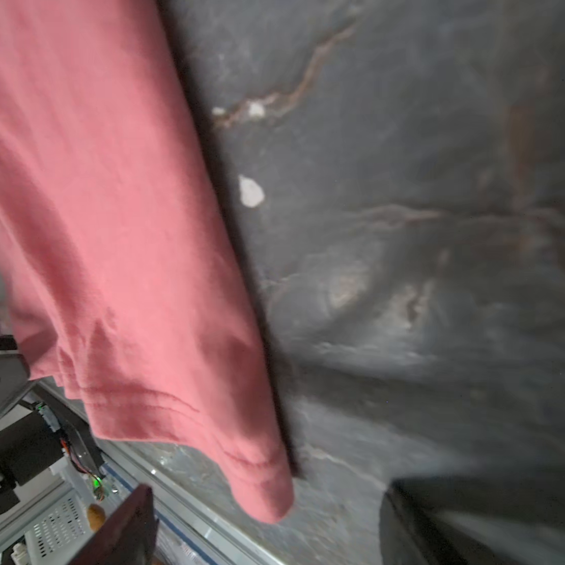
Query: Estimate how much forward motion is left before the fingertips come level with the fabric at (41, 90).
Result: 55mm
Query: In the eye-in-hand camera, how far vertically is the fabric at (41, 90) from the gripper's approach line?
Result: up by 95mm
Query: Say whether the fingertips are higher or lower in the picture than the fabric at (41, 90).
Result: lower
